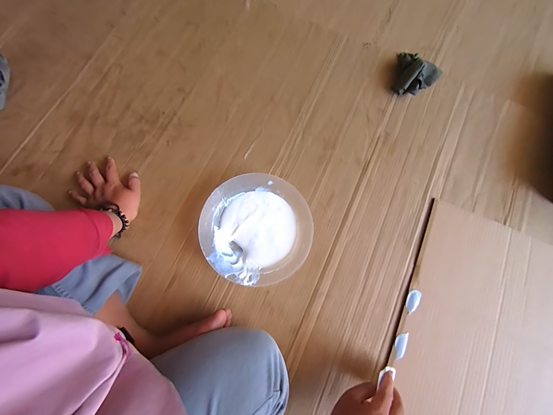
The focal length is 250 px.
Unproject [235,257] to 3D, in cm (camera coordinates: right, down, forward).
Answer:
(-8.3, 10.0, 49.2)

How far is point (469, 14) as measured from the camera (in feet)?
2.139

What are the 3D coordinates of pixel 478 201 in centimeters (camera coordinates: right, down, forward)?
(44.3, -1.3, 53.9)

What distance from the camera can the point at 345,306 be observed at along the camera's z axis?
483 millimetres

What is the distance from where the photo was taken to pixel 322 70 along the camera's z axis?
24.08 inches

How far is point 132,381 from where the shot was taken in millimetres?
275

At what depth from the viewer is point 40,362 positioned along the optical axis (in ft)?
0.647

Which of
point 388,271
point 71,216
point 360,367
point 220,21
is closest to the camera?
point 71,216

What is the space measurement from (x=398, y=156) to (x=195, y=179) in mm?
461

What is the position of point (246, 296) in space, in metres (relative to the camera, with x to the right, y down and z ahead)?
(-0.060, 0.176, 0.483)

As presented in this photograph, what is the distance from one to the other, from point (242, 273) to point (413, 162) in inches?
17.79

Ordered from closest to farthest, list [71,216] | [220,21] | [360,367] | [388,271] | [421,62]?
[71,216] < [360,367] < [388,271] < [421,62] < [220,21]

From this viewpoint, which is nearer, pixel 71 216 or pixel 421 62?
pixel 71 216

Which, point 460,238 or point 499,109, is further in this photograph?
point 499,109

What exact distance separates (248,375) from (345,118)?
0.545m

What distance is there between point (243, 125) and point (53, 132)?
0.413 meters

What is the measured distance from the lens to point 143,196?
1.695 ft

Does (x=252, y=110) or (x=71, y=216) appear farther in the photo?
(x=252, y=110)

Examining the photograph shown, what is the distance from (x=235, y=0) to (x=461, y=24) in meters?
0.594

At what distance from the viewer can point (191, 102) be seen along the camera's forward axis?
579mm

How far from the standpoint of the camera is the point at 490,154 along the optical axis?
57.2cm

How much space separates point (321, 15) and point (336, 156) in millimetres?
389

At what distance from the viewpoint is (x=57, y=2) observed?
623mm
